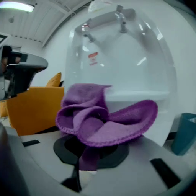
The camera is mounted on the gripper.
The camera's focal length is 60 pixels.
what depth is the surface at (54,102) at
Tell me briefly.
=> The surface at (54,102) sits 45.8 cm from the camera.
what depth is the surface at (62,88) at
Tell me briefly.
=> The surface at (62,88) sits 53.8 cm from the camera.
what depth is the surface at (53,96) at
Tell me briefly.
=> The surface at (53,96) sits 45.6 cm from the camera.
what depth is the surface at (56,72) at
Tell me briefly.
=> The surface at (56,72) sits 92.5 cm from the camera.
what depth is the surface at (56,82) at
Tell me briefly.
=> The surface at (56,82) sits 57.0 cm from the camera.
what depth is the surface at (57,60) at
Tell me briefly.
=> The surface at (57,60) sits 91.7 cm from the camera.
